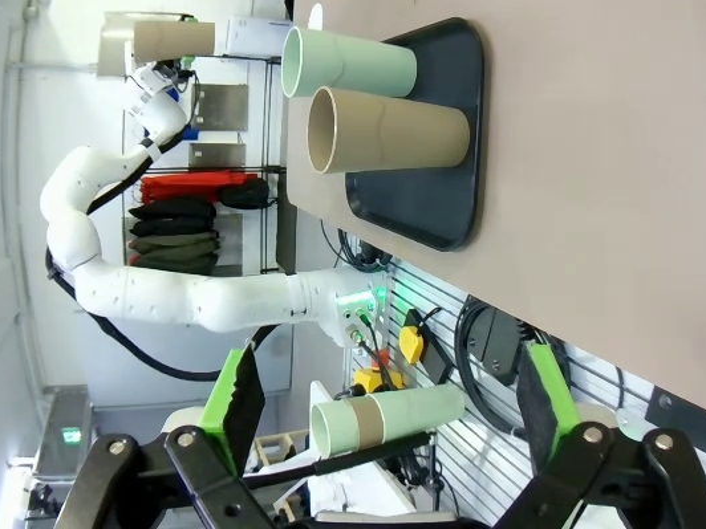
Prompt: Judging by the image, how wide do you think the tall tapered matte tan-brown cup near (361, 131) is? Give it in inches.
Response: 2.8 inches

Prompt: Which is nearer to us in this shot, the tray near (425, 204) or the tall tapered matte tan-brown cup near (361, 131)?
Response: the tall tapered matte tan-brown cup

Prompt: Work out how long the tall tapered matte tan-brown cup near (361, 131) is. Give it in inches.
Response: 6.7 inches

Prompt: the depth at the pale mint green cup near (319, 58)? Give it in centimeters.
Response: 51.8 centimeters

